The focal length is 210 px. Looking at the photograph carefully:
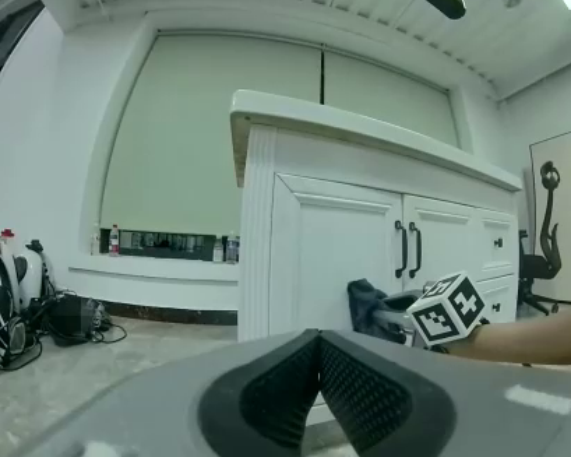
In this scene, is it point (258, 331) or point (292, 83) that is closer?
point (258, 331)

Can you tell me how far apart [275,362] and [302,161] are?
340 millimetres

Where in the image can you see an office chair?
[545, 249]

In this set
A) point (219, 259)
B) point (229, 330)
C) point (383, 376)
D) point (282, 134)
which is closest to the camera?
point (383, 376)

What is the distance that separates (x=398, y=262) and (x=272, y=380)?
1.309 feet

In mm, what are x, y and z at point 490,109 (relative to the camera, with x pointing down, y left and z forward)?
(-1626, -2686, 1808)

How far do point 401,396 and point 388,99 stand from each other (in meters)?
2.382

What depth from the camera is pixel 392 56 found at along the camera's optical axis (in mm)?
1694

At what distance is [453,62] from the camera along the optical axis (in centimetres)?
166.8

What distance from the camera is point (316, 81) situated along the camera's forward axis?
65.43 inches

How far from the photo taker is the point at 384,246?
39.2 cm

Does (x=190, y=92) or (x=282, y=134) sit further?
(x=190, y=92)

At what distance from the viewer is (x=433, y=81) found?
6.078ft

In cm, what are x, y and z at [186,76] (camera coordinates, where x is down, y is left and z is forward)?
(-128.1, 87.5, 151.0)

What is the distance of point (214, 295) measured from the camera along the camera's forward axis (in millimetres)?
1251

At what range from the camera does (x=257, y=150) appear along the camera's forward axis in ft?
1.150

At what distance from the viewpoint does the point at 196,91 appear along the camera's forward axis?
1.510 metres

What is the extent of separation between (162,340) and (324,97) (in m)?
2.108
